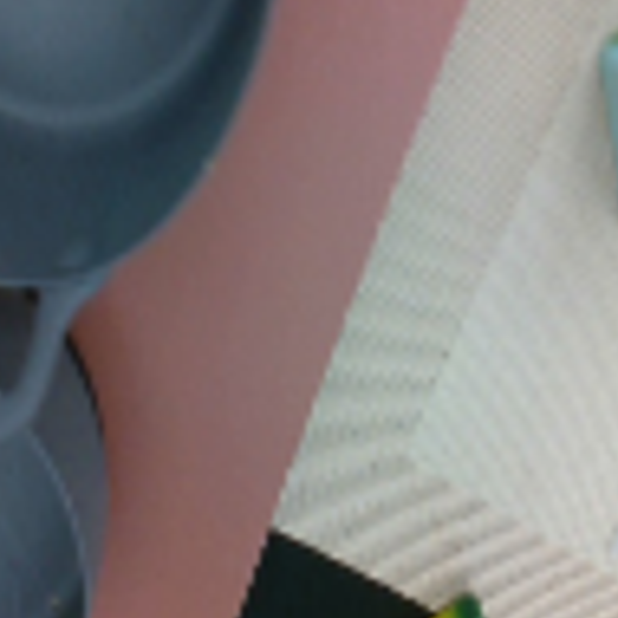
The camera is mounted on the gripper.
Depth difference? the spot at <367, 406> vs. the spot at <22, 237>. Use a full sentence. The distance from the camera to the spot at <367, 406> minus the distance to the spot at <22, 237> comes out to 9.4 cm.
Quick one: depth of the board at <374, 211>? Use a full sentence. The board at <374, 211> lies at roughly 25.9 cm from the camera.
Depth to the pots at <81, 81>, please. Use a full sentence. The pots at <81, 81> lie at roughly 25.2 cm from the camera.
What's the distance to the spot at <588, 198> from the camera position? Use a full sentence. The range from the camera to the spot at <588, 198> is 29.2 cm.
Which one is more in the foreground, the spot at <133, 191> or the spot at <465, 367>? Use a full sentence. For the spot at <133, 191> versus the spot at <465, 367>, closer to the camera is the spot at <133, 191>.
Please report the distance between the lens and the spot at <504, 315>. Use a full sentence. The range from the camera to the spot at <504, 315> is 30.2 cm.
